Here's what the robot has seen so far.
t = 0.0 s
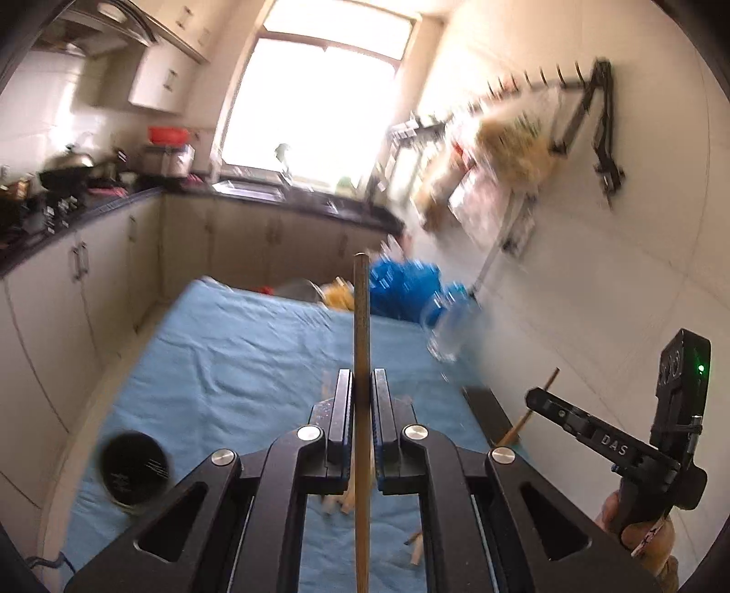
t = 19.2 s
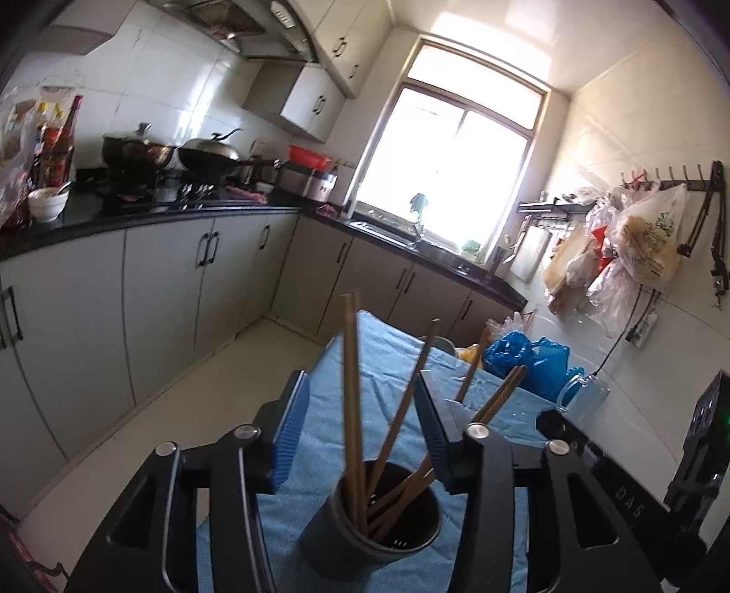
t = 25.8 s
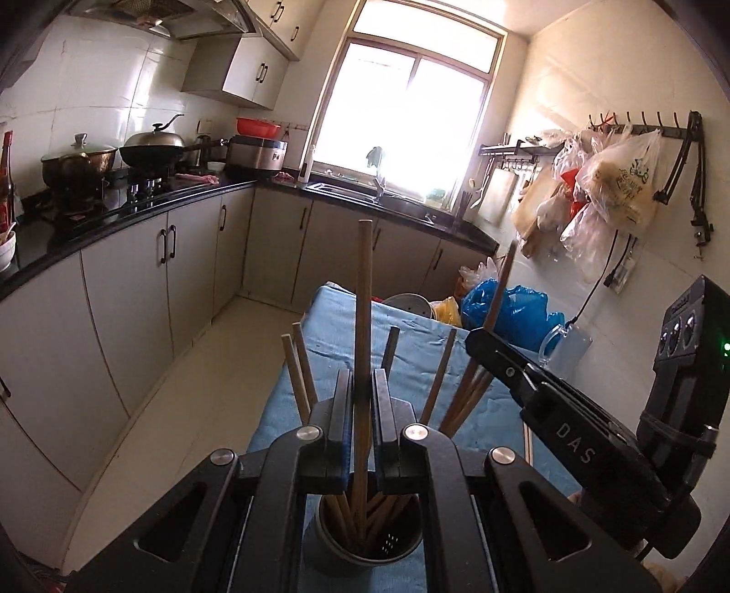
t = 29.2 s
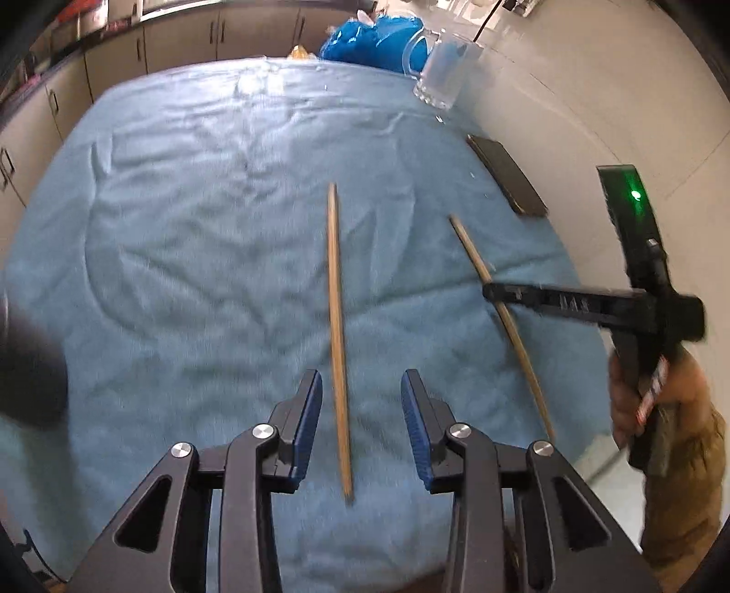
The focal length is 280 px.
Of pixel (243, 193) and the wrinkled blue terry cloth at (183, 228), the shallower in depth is the wrinkled blue terry cloth at (183, 228).
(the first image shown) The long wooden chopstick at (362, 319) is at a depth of 11.8 cm.
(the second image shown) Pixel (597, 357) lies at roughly 70.1 cm from the camera.
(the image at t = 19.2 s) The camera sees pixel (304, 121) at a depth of 145.9 cm.
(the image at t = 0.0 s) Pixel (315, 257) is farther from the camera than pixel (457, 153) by 71.3 cm.
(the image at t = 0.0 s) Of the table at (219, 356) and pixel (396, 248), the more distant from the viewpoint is pixel (396, 248).
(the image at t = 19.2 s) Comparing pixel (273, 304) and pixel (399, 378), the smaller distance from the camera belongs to pixel (399, 378).
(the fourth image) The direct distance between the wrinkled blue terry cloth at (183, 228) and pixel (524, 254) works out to 34.0 cm.
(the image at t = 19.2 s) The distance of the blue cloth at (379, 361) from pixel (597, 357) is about 80.2 cm.
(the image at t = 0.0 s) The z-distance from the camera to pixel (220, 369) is 40.8 cm.
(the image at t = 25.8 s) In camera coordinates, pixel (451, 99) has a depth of 158.1 cm.
